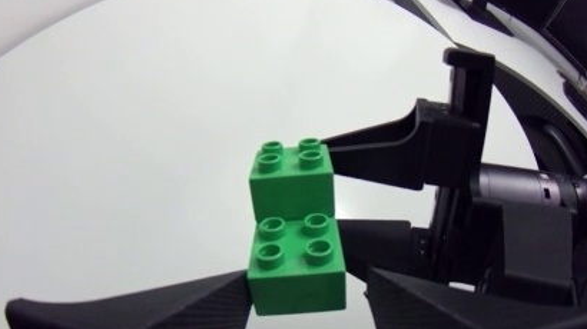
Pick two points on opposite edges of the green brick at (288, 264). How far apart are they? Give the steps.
True size: about 3.7 cm
Opposite edges: (248, 268), (342, 260)
Size in pixels = sqrt((342 - 248)^2 + (268 - 260)^2) = 94 px
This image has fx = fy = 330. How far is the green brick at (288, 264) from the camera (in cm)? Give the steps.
Depth = focal length * true size / size in pixels = 330 * 3.7 / 94 = 13.0 cm
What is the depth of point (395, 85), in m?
0.570
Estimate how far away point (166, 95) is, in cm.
40.0
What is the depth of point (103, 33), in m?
0.432
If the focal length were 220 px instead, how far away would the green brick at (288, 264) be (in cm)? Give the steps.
Depth = focal length * true size / size in pixels = 220 * 3.7 / 94 = 8.7 cm
